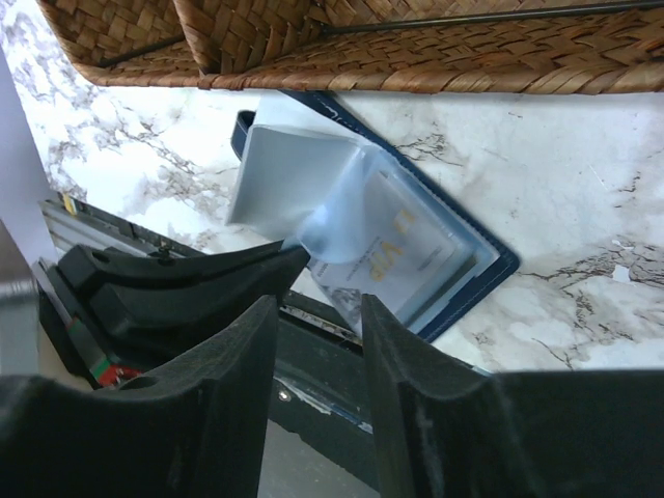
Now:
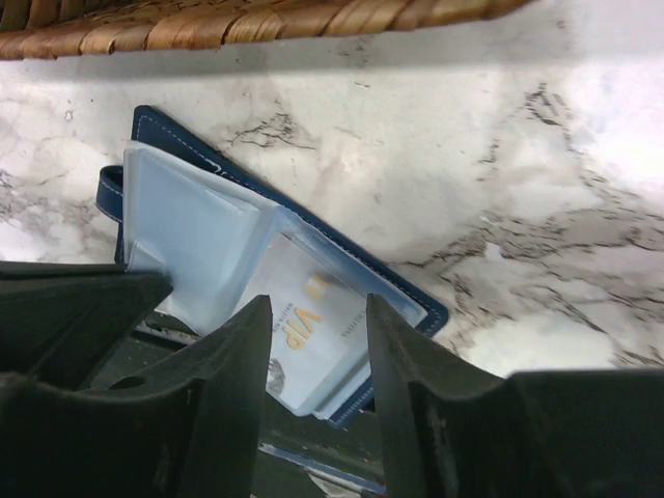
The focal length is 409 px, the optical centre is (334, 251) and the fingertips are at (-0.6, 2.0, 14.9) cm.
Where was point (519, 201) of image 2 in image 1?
[655, 230]
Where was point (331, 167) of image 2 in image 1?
[474, 183]
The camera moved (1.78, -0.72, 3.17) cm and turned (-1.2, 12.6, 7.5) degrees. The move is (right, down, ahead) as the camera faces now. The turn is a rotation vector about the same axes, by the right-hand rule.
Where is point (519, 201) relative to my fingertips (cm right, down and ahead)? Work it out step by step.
In image 1: (655, 230)
Lens distortion: small
With the camera's turn undone = (655, 230) rotated by (1.2, -12.6, -7.5) degrees = (525, 194)
Disparity in y = 194 - 201 = -7 px, too small to triangulate
Depth by eye ≈ 13.4 cm
Right of the camera = (x - centre x) × depth / focal length = (519 - 334) × 13.4 / 409 = 6.1 cm
Down from the camera = (y - centre y) × depth / focal length = (201 - 251) × 13.4 / 409 = -1.6 cm
Offset = (right, down, depth) - fingertips = (6.1, -1.6, 13.4) - (-0.6, 2.0, 14.9) = (6.7, -3.6, -1.5) cm
Between the fingers? no
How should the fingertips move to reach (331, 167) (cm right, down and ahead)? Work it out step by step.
In image 1: (474, 183)
Lens distortion: small
With the camera's turn undone = (474, 183) rotated by (1.2, -12.6, -7.5) degrees = (370, 166)
Disparity in x = 370 - 331 = 39 px
Pixels from centre = 370 - 334 = 36 px
Depth = (focal length × move right - pixels from centre × move ahead) / disparity = (409 × 1.78 - 36 × 3.17) / 39 = (728.02 - 114.12) / 39 = 613.9 / 39 = 15.7 cm
Right of the camera = (x - centre x) × depth / focal length = (331 - 334) × 15.7 / 409 = -0.1 cm
Down from the camera = (y - centre y) × depth / focal length = (167 - 251) × 15.7 / 409 = -3.2 cm
Offset = (right, down, depth) - fingertips = (-0.1, -3.2, 15.7) - (-0.6, 2.0, 14.9) = (0.5, -5.2, 0.8) cm
Between the fingers? no
